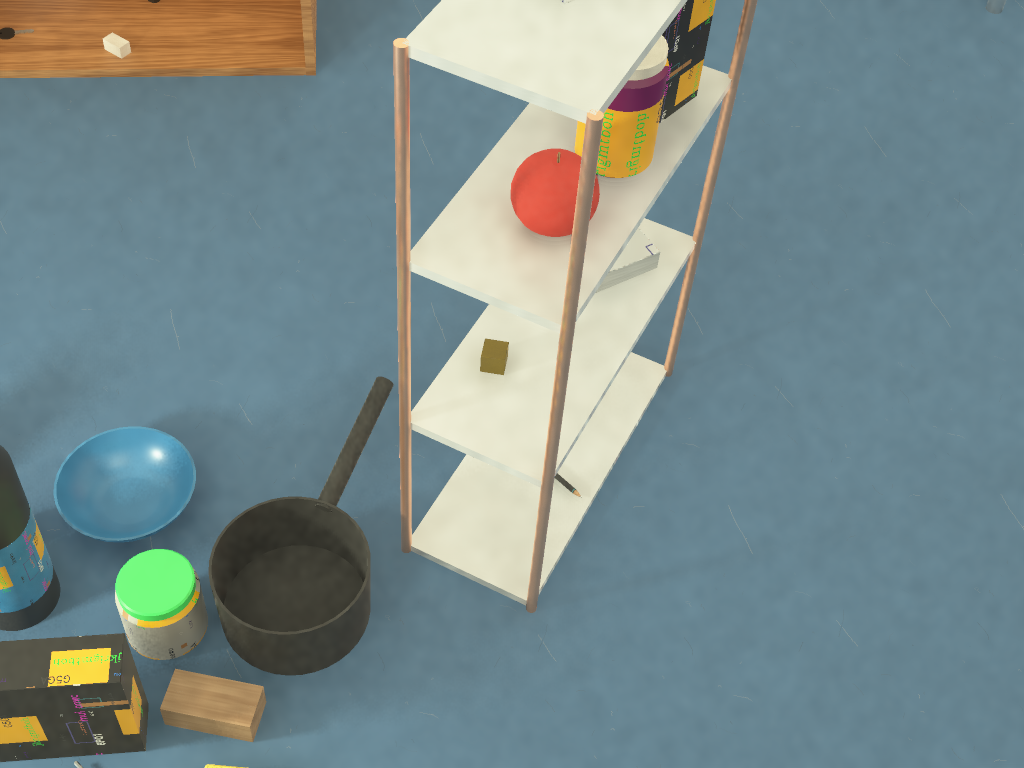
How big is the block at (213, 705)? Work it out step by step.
True size: about 10.1 cm
Endpoints: (165, 695), (261, 715)
Size in the image = sqrt((261 - 165)^2 + (715 - 695)^2) = 98 px
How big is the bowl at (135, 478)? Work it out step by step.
True size: about 15.6 cm
Endpoints: (62, 516), (188, 452)
Size in the image = sqrt((188 - 62)^2 + (516 - 452)^2) = 141 px
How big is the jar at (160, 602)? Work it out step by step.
True size: about 11.8 cm
Endpoints: (144, 552), (179, 656)
Size in the image = sqrt((179 - 144)^2 + (656 - 552)^2) = 110 px
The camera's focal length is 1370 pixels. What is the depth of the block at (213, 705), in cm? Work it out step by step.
Distance from the camera = focal length * true size / size in the image = 1370 * 10.1 / 98 = 141.2 cm
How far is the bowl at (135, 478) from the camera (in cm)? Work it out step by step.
Distance from the camera = focal length * true size / size in the image = 1370 * 15.6 / 141 = 151.6 cm
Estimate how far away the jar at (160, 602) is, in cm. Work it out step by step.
Distance from the camera = focal length * true size / size in the image = 1370 * 11.8 / 110 = 147.0 cm
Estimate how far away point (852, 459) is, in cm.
169.6
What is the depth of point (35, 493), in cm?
160.0
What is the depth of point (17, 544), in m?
1.387
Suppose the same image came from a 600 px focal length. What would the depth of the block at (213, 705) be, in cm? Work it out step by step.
Distance from the camera = focal length * true size / size in the image = 600 * 10.1 / 98 = 61.8 cm
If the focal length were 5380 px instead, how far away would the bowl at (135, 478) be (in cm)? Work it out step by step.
Distance from the camera = focal length * true size / size in the image = 5380 * 15.6 / 141 = 595.2 cm
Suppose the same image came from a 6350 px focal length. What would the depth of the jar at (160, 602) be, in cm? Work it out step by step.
Distance from the camera = focal length * true size / size in the image = 6350 * 11.8 / 110 = 681.2 cm
